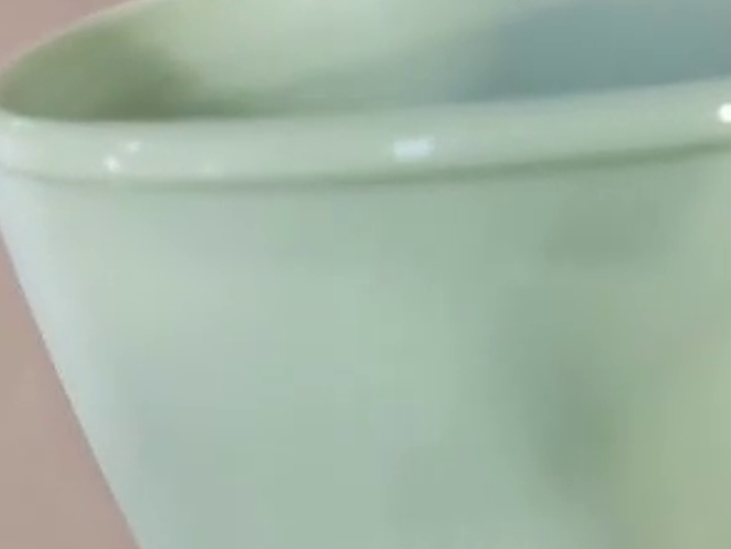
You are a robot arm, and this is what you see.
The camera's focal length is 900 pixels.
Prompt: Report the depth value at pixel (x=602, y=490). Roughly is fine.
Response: 2 inches.

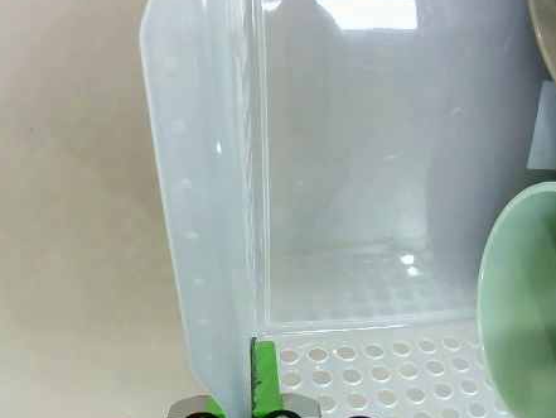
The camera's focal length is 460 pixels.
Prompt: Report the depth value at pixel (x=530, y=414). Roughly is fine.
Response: 6 inches.

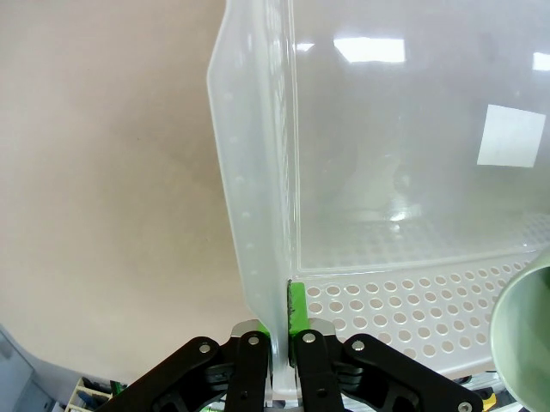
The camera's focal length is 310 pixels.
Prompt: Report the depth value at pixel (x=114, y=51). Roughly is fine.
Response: 5 inches.

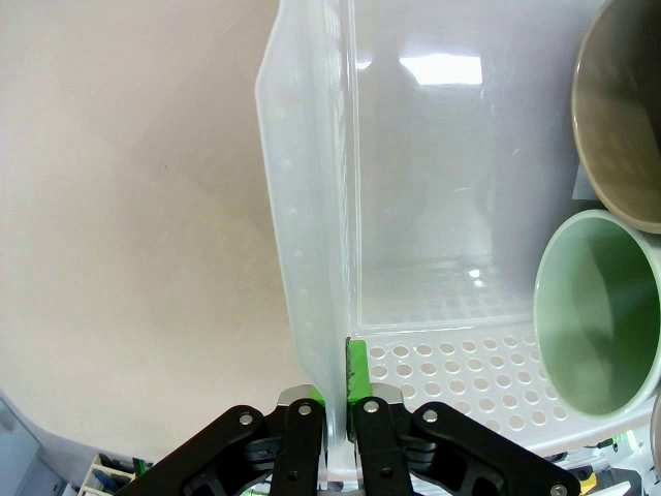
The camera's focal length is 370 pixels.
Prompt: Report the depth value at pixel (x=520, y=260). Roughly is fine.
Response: 7 inches.

